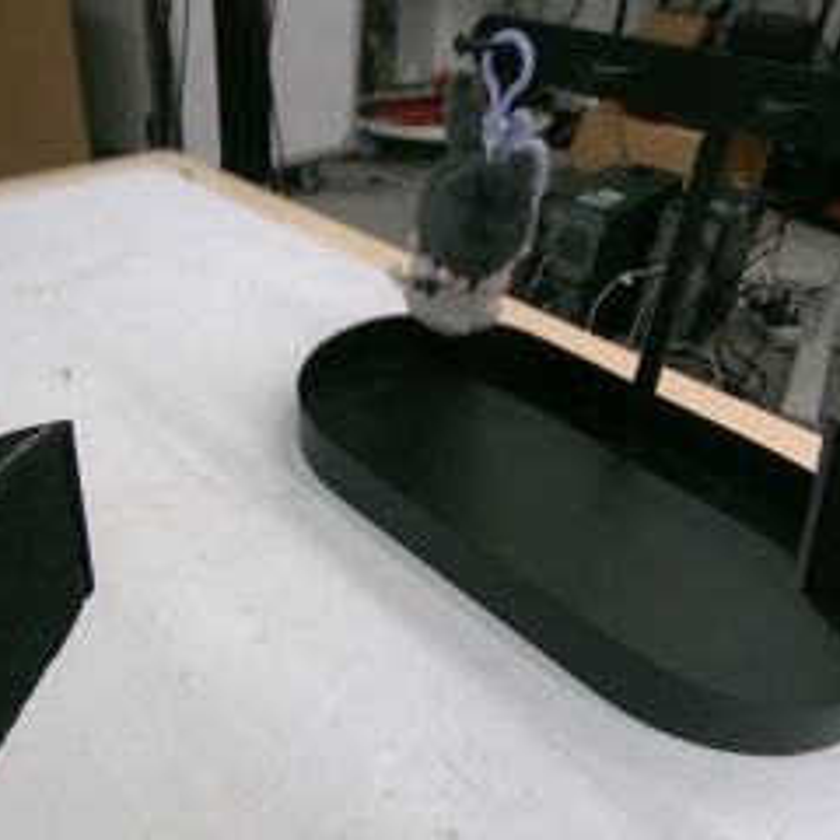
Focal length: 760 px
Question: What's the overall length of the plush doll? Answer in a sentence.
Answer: My estimate is 12.3 centimeters.

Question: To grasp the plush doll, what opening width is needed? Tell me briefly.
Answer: roughly 5.7 centimeters

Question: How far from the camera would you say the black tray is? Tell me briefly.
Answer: About 34.3 centimeters.

